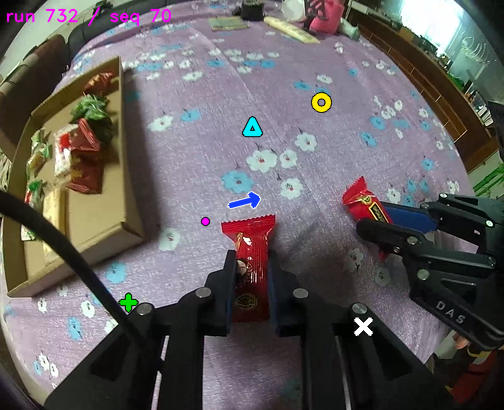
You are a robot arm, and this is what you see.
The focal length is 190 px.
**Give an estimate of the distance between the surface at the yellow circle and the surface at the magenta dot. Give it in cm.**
19.3 cm

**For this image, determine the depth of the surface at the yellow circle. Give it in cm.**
20.0 cm

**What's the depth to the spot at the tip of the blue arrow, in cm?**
14.9 cm

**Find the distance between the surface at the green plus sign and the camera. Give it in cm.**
11.1 cm

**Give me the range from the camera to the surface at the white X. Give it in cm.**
5.4 cm

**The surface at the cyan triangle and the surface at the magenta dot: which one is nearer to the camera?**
the surface at the magenta dot

